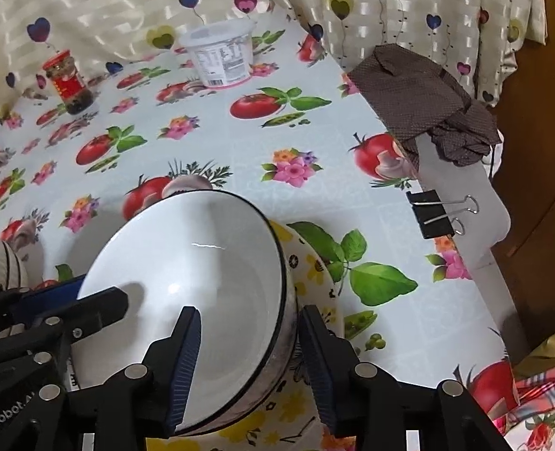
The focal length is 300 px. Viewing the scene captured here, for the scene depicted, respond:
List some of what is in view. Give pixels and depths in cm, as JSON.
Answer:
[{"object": "brown cloth", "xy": [427, 102], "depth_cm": 54.3}, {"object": "yellow flower-patterned plate", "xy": [296, 412], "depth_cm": 13.2}, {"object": "binder clip", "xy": [436, 213], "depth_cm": 24.0}]

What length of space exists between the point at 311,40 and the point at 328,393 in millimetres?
496

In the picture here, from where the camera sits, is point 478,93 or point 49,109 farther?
point 478,93

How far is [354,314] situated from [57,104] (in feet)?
2.643

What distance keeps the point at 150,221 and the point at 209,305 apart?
0.053 m

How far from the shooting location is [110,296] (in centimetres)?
13.2

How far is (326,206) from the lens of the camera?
0.259 m

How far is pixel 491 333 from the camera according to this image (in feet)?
0.489

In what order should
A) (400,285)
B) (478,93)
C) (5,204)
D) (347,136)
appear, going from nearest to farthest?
(400,285), (347,136), (5,204), (478,93)

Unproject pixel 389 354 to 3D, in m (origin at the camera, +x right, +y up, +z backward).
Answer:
(0.078, -0.086, -0.178)

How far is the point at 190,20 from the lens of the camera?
20.96 inches

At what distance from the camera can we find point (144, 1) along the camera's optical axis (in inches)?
18.13

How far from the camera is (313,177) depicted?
0.282 metres

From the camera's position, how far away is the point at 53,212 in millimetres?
306

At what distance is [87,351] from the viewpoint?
0.120m

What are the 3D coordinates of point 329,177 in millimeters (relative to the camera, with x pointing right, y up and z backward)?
(51, 46, -280)

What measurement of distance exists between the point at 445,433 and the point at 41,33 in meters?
0.838

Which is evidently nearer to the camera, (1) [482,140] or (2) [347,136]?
(2) [347,136]
